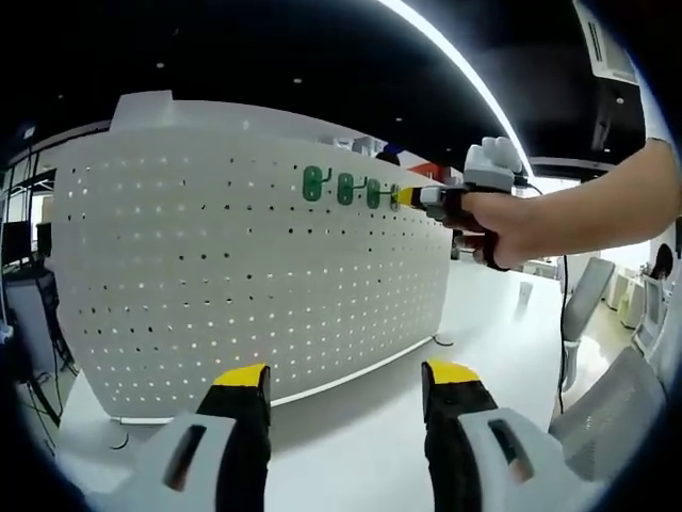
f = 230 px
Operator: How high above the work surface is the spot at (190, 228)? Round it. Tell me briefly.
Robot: Its height is 26 centimeters.
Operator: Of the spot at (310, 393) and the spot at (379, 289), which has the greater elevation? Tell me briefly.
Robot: It's the spot at (379, 289).
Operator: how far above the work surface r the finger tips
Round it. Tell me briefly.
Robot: The drop is 20 centimeters.
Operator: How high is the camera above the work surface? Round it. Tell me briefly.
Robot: The camera is at 27 centimeters.
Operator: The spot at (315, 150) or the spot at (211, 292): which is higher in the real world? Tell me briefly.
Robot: The spot at (315, 150) is higher.
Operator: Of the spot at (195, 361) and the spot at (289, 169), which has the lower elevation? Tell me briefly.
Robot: The spot at (195, 361) is lower.
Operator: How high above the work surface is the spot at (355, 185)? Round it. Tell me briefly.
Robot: It's 32 centimeters up.
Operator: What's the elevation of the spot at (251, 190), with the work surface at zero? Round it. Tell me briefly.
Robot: It's 30 centimeters up.
